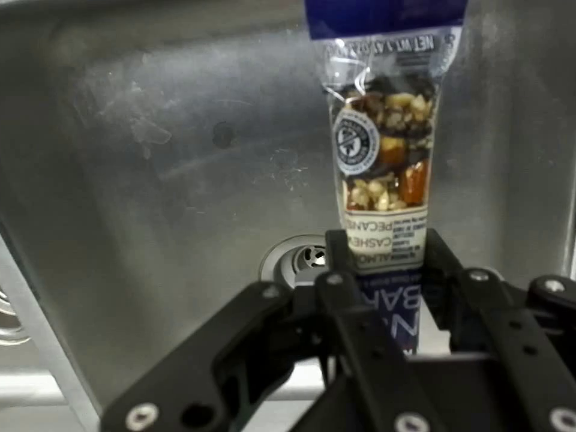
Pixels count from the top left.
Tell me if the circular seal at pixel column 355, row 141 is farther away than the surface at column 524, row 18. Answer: no
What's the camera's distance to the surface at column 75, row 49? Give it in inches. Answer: 14 inches
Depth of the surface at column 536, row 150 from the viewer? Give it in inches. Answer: 13 inches
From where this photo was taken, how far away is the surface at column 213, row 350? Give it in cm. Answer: 10 centimetres
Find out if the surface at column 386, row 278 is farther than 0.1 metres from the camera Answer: yes
